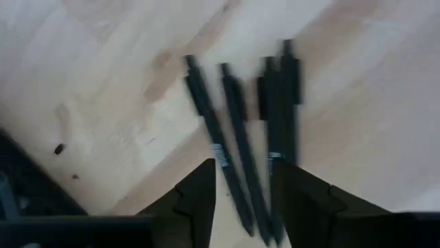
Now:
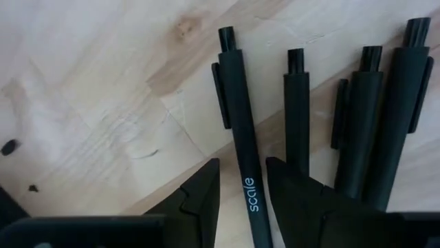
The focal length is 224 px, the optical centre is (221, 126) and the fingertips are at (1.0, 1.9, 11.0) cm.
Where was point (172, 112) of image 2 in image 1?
[161, 111]
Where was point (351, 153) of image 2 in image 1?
[271, 122]
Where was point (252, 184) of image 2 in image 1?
[220, 148]
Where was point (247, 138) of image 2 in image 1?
[212, 120]
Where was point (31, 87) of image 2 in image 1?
[72, 107]
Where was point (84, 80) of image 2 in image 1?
[105, 99]
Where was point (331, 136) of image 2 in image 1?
[258, 113]
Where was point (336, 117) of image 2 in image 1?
[258, 100]
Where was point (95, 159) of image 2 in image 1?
[115, 150]
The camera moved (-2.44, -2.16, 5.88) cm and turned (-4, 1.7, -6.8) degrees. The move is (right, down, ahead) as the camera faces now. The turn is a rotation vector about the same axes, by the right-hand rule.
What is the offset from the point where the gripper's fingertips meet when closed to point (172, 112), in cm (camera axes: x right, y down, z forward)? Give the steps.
Match in image 1: (161, 111)
Lens distortion: small
Without the rotation = (161, 111) rotated by (4, -1.7, 6.8) degrees = (156, 87)
Disparity in y = 87 - 112 = -25 px
Pixels from centre = 87 - 126 = -39 px
Depth = (focal length × move down - pixels from centre × move ahead) / disparity = (224 × (-2.16) - (-39) × 5.88) / (-25) = (-483.84 - (-229.32)) / (-25) = -254.52 / (-25) = 10.2 cm
Right of the camera = (x - centre x) × depth / focal length = (172 - 221) × 10.2 / 224 = -2.2 cm
Down from the camera = (y - centre y) × depth / focal length = (112 - 126) × 10.2 / 224 = -0.6 cm
From the fingertips = (right, down, depth) - fingertips = (-2.2, -0.6, 10.2) - (1.0, 1.9, 11.0) = (-3.2, -2.5, -0.8) cm
Would the fingertips close on that exact spot? no
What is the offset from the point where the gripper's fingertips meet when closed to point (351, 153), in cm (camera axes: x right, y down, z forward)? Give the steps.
Match in image 1: (271, 122)
Lens distortion: small
Without the rotation = (271, 122) rotated by (4, -1.7, 6.8) degrees = (265, 112)
Disparity in x = 265 - 351 = -86 px
Pixels from centre = 265 - 221 = 44 px
Depth = (focal length × move right - pixels from centre × move ahead) / disparity = (224 × (-2.44) - 44 × 5.88) / (-86) = (-546.56 - 258.72) / (-86) = -805.28 / (-86) = 9.4 cm
Right of the camera = (x - centre x) × depth / focal length = (351 - 221) × 9.4 / 224 = 5.5 cm
Down from the camera = (y - centre y) × depth / focal length = (153 - 126) × 9.4 / 224 = 1.1 cm
From the fingertips = (right, down, depth) - fingertips = (5.5, 1.1, 9.4) - (1.0, 1.9, 11.0) = (4.5, -0.8, -1.6) cm
Would the fingertips close on that exact spot? maybe
